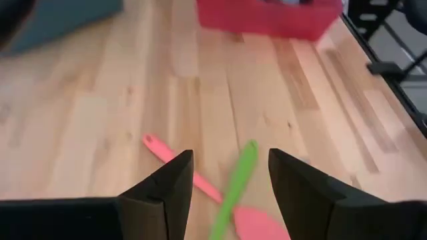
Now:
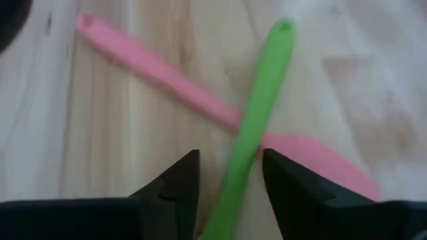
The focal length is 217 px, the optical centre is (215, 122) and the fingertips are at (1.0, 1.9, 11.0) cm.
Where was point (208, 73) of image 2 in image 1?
[208, 167]
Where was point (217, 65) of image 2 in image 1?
[213, 161]
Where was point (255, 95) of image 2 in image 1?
[232, 185]
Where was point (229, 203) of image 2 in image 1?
out of view
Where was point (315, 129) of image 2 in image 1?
[268, 206]
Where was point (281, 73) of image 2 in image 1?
[248, 172]
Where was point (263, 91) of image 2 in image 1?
[236, 183]
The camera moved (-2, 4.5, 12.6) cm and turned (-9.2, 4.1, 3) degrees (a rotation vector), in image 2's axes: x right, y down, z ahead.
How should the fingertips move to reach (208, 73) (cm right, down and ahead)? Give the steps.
In image 1: (208, 167)
Lens distortion: small
With the camera's turn undone = (208, 167) rotated by (9.2, -4.1, -3) degrees = (194, 132)
Disparity in y = 132 - 73 = 59 px
Pixels from centre = 132 - 122 = 10 px
Depth = (focal length × move down - pixels from centre × move ahead) / disparity = (217 × 4.5 - 10 × 12.6) / 59 = (976.5 - 126) / 59 = 850.5 / 59 = 14.4 cm
Right of the camera = (x - centre x) × depth / focal length = (208 - 215) × 14.4 / 217 = -0.5 cm
Down from the camera = (y - centre y) × depth / focal length = (73 - 122) × 14.4 / 217 = -3.3 cm
Offset = (right, down, depth) - fingertips = (-0.5, -3.3, 14.4) - (1.0, 1.9, 11.0) = (-1.5, -5.2, 3.4) cm
Between the fingers? no
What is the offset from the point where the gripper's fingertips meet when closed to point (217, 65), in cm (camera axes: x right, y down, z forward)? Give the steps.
In image 1: (213, 161)
Lens distortion: small
With the camera's turn undone = (213, 161) rotated by (9.2, -4.1, -3) degrees = (199, 126)
Disparity in y = 126 - 65 = 61 px
Pixels from centre = 126 - 122 = 4 px
Depth = (focal length × move down - pixels from centre × move ahead) / disparity = (217 × 4.5 - 4 × 12.6) / 61 = (976.5 - 50.4) / 61 = 926.1 / 61 = 15.2 cm
Right of the camera = (x - centre x) × depth / focal length = (217 - 215) × 15.2 / 217 = 0.1 cm
Down from the camera = (y - centre y) × depth / focal length = (65 - 122) × 15.2 / 217 = -4.0 cm
Offset = (right, down, depth) - fingertips = (0.1, -4.0, 15.2) - (1.0, 1.9, 11.0) = (-0.9, -5.9, 4.2) cm
Between the fingers? no
